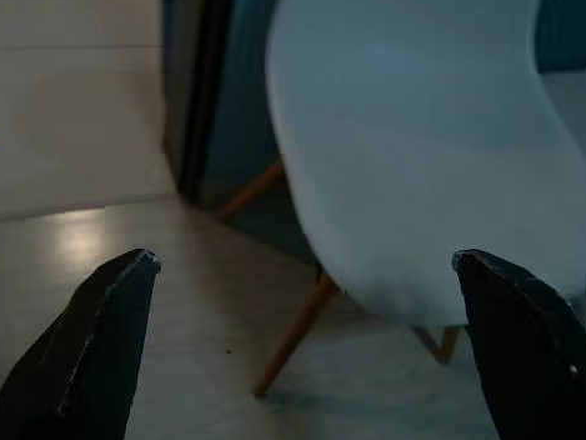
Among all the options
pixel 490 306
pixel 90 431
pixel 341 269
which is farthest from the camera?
pixel 341 269

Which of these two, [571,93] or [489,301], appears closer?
[489,301]

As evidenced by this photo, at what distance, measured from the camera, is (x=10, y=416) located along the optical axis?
6.4 centimetres

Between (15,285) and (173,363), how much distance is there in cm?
30.1

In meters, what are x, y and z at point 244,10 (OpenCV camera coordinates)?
(-0.072, -0.308, 0.744)

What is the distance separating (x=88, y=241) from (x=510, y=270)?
0.939 meters

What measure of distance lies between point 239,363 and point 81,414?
84.3cm

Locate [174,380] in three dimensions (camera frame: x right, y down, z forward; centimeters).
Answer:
(-19.7, 26.7, 84.4)

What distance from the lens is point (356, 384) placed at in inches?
35.58

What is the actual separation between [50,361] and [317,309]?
66.5 centimetres

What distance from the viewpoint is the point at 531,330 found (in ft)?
0.274

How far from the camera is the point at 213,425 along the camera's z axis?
82.5cm

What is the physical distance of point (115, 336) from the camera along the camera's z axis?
0.275ft

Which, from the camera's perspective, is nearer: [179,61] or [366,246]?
[366,246]

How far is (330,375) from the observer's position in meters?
0.903

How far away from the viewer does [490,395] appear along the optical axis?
0.313ft

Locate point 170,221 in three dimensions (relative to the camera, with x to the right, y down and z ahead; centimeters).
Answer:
(-24.8, 0.4, 102.6)

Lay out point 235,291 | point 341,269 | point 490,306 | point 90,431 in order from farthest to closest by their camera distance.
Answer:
point 235,291 > point 341,269 > point 490,306 > point 90,431

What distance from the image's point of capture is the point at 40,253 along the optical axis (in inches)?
35.23

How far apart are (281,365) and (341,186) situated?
358 mm

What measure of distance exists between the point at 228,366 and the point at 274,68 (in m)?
0.512

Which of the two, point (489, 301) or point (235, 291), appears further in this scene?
point (235, 291)

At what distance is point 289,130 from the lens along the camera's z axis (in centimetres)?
59.4
